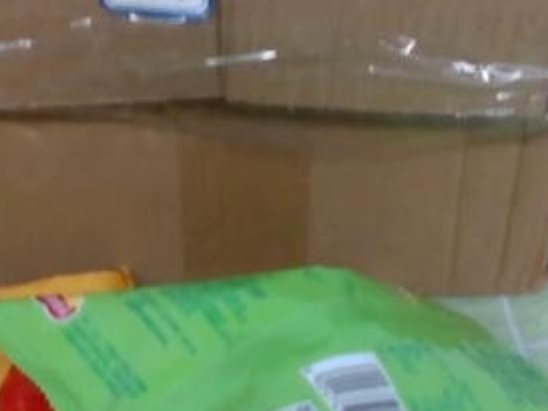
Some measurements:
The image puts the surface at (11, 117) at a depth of 44.8 cm.
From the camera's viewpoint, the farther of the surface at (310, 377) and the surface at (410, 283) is the surface at (410, 283).
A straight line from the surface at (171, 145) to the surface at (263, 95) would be 4.5 cm long.
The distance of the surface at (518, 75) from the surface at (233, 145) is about 10.3 cm.
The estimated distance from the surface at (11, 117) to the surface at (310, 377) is 17.4 cm.
